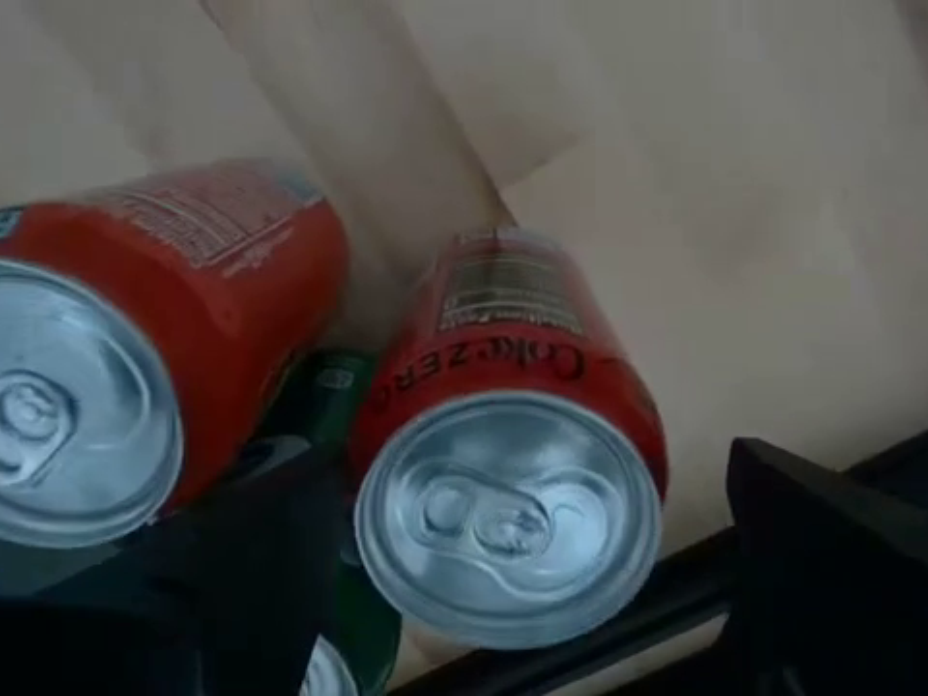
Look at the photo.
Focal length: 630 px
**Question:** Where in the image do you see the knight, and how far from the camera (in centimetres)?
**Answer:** This image doesn't seem to have a knight in it.

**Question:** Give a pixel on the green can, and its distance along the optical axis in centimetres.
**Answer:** (x=339, y=377), 20.1 centimeters

